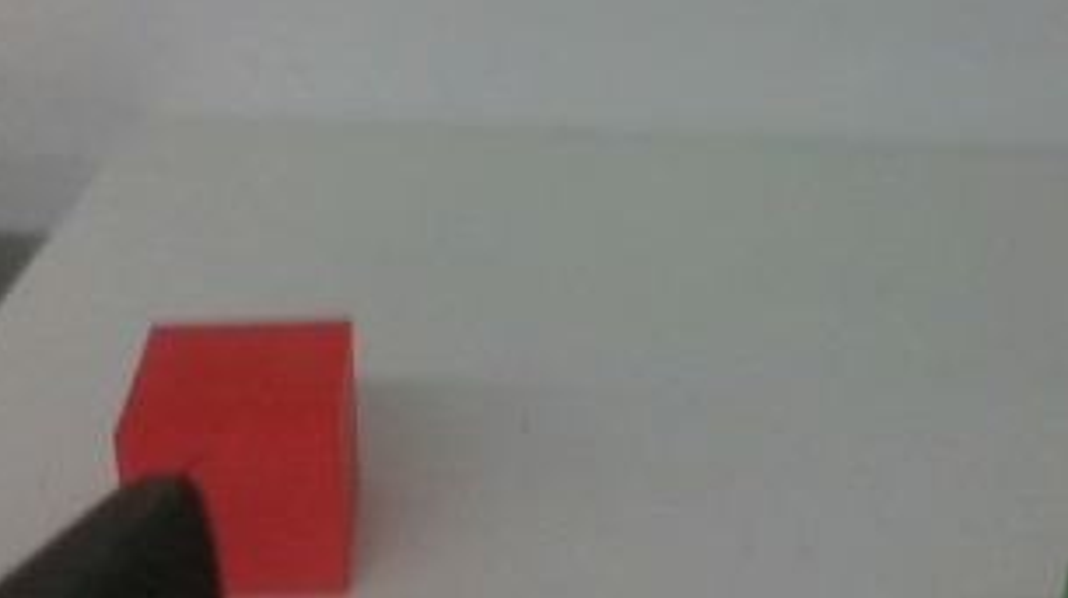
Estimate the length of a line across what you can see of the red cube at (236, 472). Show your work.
Physical size ~ 6.8 cm
Endpoints: (236, 323), (236, 596)
Size in pixels = 596 - 323 = 273 px
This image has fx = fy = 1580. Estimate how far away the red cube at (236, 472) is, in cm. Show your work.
Distance = focal length * physical size / size in pixels = 1580 * 6.8 / 273 = 39.4 cm
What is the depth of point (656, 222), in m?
0.586
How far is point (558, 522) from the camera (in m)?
0.429
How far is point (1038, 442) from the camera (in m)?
0.469
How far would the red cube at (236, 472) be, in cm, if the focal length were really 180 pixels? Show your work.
Distance = focal length * physical size / size in pixels = 180 * 6.8 / 273 = 4.5 cm
